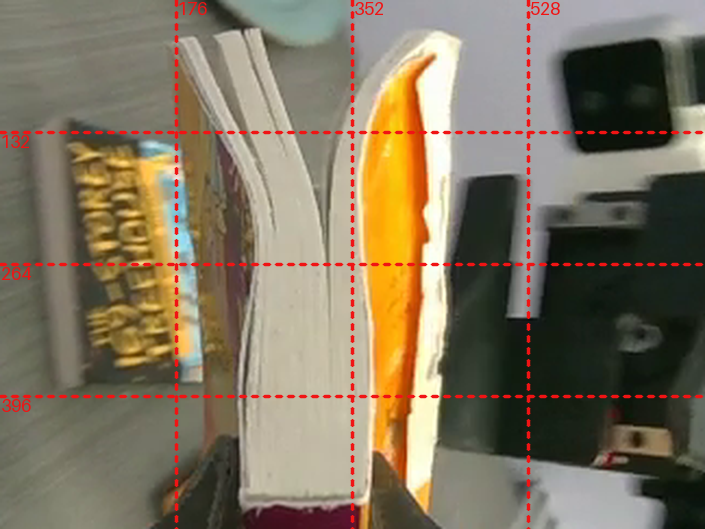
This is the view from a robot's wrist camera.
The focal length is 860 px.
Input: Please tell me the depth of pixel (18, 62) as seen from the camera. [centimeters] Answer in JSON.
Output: {"answer_cm": 42.5}
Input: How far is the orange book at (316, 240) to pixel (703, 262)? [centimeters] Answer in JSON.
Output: {"answer_cm": 20.6}
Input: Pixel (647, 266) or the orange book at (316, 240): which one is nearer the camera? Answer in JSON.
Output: {"answer": "orange book at (316, 240)"}
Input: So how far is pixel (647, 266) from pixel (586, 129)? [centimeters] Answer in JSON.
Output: {"answer_cm": 6.4}
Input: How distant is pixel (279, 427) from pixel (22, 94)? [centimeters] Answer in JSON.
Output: {"answer_cm": 37.5}
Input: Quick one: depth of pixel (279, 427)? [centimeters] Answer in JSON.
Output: {"answer_cm": 9.6}
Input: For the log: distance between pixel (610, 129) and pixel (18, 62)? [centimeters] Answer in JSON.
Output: {"answer_cm": 28.3}
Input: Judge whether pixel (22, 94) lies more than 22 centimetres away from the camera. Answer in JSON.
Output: {"answer": true}
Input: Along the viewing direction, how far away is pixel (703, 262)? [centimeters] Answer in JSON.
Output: {"answer_cm": 27.7}
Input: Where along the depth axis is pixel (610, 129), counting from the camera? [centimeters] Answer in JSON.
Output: {"answer_cm": 32.1}
